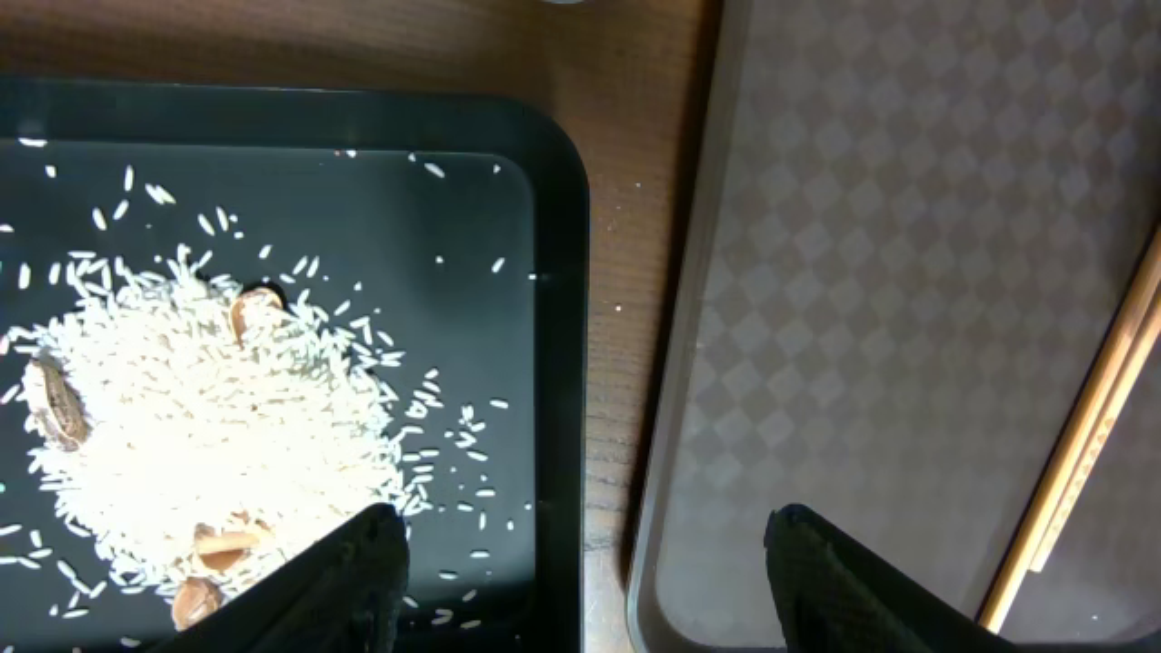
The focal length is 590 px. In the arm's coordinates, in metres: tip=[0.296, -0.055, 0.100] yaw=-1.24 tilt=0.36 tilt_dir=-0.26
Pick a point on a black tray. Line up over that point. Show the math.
Black tray: pixel (243, 147)
Spot straight below the gripper: (517, 379)
Offset right in the picture: about -0.079 m
Offset up in the picture: about 0.072 m
Picture right, in the arm's axes = (cos(yaw), sin(yaw)) = (cos(-1.24), sin(-1.24)) = (0.325, -0.946)
Picture up, in the arm's axes = (-sin(yaw), cos(yaw)) = (0.946, 0.325)
Move = offset right * picture right + offset up * picture up = -0.079 * (0.325, -0.946) + 0.072 * (0.946, 0.325) = (0.042, 0.098) m
Goal = tip + move = (0.296, -0.055) + (0.042, 0.098) = (0.338, 0.043) m
Distance to move = sqrt(0.042^2 + 0.098^2) = 0.107 m
Lined up before the move (within 0.02 m)? 0.107 >= 0.02, so no
